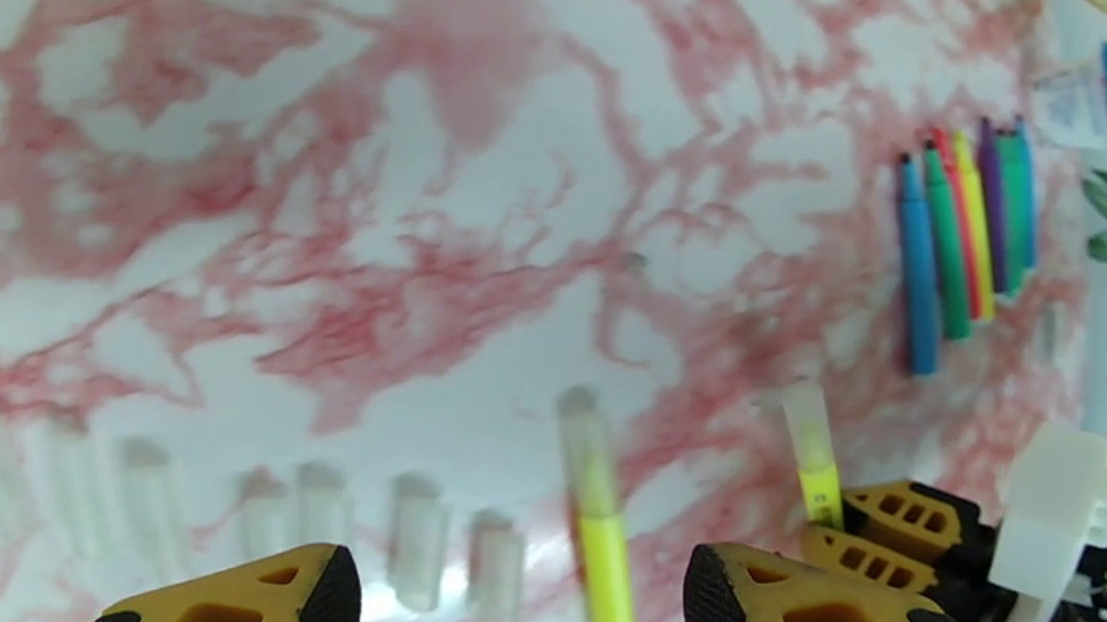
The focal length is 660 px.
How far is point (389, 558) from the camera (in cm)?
18.8
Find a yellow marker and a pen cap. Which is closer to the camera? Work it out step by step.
Yellow marker: pixel (974, 198), depth ≈ 31.9 cm
Pen cap: pixel (585, 432), depth ≈ 21.8 cm
Comparison: 21.8 < 31.9
Closer: pen cap
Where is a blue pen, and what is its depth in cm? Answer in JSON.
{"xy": [914, 211], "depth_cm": 29.1}
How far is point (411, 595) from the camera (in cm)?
19.1
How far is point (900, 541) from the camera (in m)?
0.209
